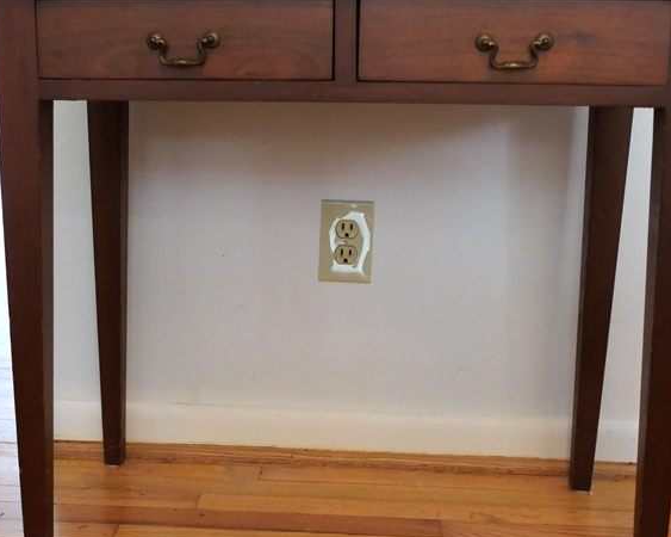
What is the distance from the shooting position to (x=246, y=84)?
80 centimetres

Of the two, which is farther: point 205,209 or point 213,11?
point 205,209

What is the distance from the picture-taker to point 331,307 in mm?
1249

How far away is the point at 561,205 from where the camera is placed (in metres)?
1.19

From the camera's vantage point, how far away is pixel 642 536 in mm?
880

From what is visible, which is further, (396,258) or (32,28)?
(396,258)

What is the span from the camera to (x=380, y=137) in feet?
3.89

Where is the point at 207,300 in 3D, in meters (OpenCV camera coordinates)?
(-0.21, 0.05, 1.26)

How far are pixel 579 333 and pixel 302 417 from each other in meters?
0.47

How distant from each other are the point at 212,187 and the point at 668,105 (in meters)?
0.70

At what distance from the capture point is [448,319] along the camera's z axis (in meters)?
1.24

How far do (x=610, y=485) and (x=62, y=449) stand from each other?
0.90 m

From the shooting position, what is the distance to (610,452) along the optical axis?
49.2 inches

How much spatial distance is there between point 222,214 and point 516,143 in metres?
0.48

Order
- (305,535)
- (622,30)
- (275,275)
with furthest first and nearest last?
(275,275), (305,535), (622,30)

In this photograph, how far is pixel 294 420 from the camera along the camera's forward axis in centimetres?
127

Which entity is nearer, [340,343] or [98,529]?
[98,529]

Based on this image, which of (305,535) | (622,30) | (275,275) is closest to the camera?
(622,30)

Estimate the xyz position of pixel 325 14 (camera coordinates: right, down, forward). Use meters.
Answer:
(-0.01, -0.27, 0.79)

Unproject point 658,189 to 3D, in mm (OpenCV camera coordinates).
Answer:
(343, -84, 796)

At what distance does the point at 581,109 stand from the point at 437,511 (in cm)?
65

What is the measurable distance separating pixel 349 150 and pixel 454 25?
43cm

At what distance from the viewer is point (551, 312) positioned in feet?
4.02
